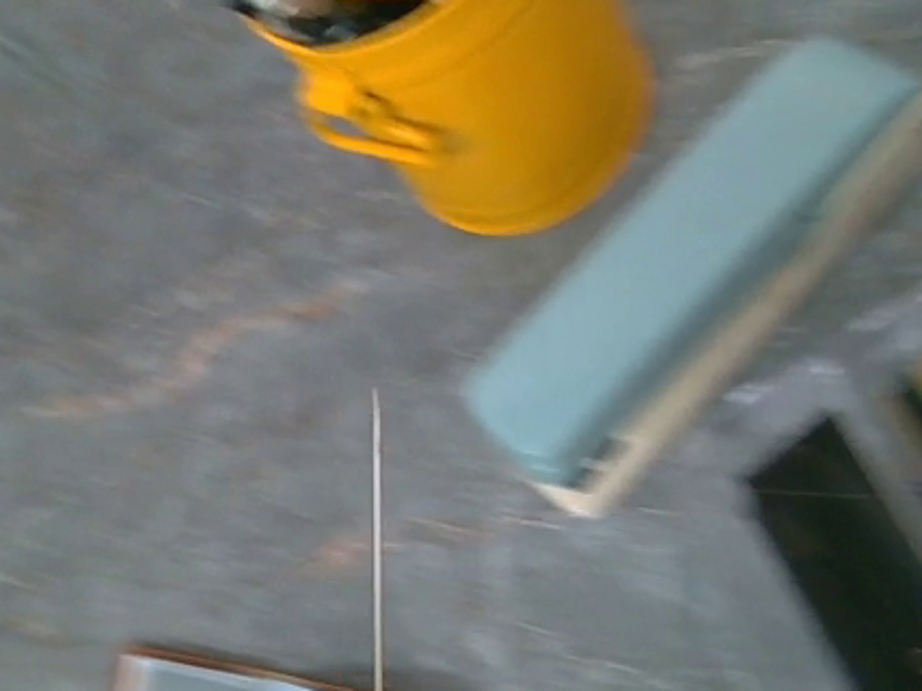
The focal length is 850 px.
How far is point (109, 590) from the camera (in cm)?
36.2
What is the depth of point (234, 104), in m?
0.377
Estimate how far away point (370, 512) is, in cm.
31.1
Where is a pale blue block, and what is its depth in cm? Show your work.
Pixel: (730, 208)
Opposite edges: (505, 448), (870, 57)
Size in pixels = √((870 − 505)² + (448 − 57)²) = 535 px
True size ≈ 13.9 cm
Distance from the camera = focal length × true size ÷ size in pixels = 850 × 13.9 ÷ 535 = 22.1 cm
